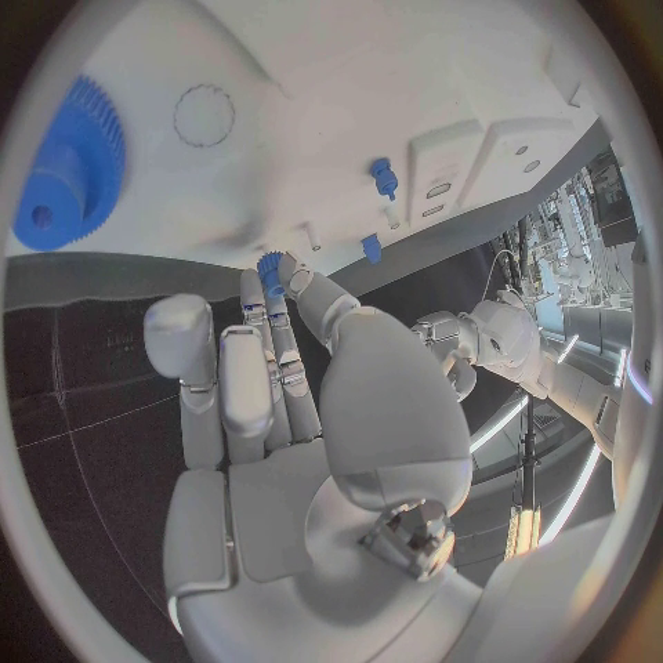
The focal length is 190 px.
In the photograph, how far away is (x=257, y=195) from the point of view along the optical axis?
0.315ft

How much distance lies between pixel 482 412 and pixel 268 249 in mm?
1633

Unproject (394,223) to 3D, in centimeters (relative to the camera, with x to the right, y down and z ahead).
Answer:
(6.5, -8.1, 15.6)

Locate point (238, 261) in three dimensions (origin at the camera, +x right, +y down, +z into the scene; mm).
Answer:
(-81, -52, 160)

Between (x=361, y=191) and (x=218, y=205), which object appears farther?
(x=361, y=191)

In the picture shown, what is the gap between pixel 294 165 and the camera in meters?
0.085

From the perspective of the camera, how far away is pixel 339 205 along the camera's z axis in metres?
0.135

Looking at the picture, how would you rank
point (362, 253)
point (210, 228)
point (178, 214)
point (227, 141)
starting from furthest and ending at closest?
point (362, 253) → point (210, 228) → point (178, 214) → point (227, 141)

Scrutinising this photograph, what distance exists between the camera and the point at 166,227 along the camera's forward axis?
8.0cm

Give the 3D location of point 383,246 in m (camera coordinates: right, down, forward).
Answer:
(0.087, -0.101, 0.259)

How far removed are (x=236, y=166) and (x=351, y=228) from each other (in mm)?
130

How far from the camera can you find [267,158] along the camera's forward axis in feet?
0.245

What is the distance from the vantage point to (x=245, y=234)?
12.6 centimetres

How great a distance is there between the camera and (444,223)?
0.740 ft

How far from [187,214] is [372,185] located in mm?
126

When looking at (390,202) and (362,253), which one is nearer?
(390,202)

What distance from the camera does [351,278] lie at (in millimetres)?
404

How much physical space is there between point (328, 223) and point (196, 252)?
0.111 m

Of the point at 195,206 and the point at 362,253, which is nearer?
the point at 195,206

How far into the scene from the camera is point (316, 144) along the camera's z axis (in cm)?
7.7

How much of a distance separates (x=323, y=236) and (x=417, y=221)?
0.377ft

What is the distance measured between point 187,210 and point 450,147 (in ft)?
0.543

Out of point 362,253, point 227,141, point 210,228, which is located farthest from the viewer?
point 362,253
